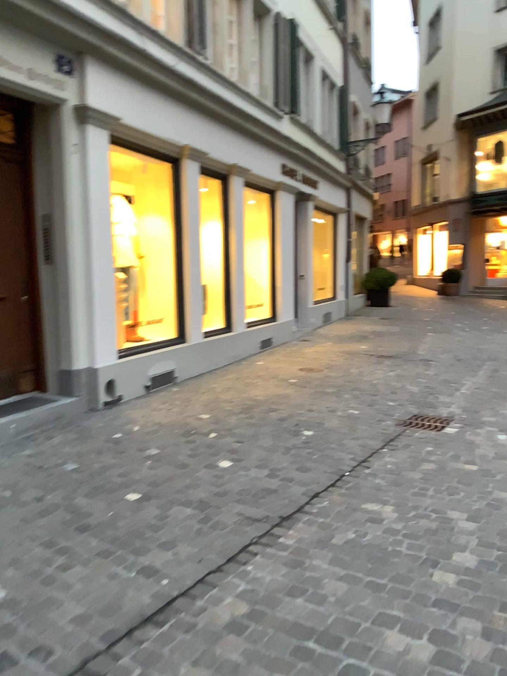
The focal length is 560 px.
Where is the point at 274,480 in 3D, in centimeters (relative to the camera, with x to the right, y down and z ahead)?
(14, 97, 359)

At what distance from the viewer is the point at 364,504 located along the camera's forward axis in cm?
320

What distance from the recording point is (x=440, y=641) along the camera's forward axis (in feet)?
6.54

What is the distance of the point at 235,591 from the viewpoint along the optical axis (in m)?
2.37

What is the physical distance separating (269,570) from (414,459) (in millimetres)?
1753

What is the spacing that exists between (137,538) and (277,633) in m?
1.01

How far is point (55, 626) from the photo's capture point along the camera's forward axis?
84.8 inches

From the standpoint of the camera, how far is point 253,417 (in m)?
4.99

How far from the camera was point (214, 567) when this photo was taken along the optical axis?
257cm

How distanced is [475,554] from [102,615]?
1.67m

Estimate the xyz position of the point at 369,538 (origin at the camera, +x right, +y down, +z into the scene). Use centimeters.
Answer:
(59, 104, 279)

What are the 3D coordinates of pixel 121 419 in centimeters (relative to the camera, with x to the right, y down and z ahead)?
(-114, 78, 487)

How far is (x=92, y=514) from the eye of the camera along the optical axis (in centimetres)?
308

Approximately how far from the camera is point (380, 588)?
7.69ft

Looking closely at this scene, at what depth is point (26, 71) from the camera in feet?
14.1

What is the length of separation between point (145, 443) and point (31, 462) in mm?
817
